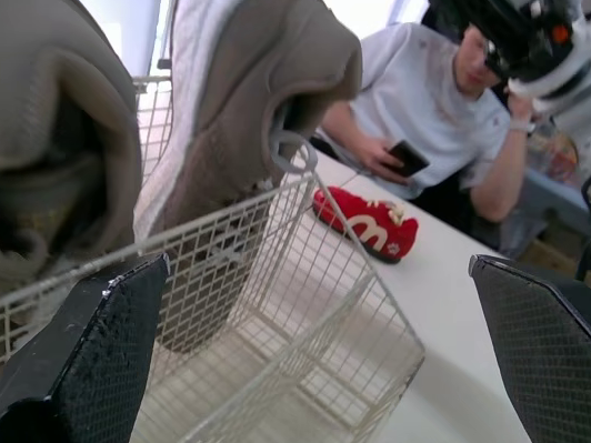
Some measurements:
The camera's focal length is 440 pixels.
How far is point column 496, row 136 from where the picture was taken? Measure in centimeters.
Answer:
roughly 107.8 centimeters
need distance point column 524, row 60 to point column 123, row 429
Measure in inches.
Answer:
roughly 14.5 inches
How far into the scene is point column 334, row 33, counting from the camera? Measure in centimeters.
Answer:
roughly 22.2 centimeters
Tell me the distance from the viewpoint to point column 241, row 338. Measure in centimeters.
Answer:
roughly 41.2 centimeters
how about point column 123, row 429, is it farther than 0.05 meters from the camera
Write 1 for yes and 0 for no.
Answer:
1
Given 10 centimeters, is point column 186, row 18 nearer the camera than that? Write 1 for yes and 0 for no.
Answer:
0
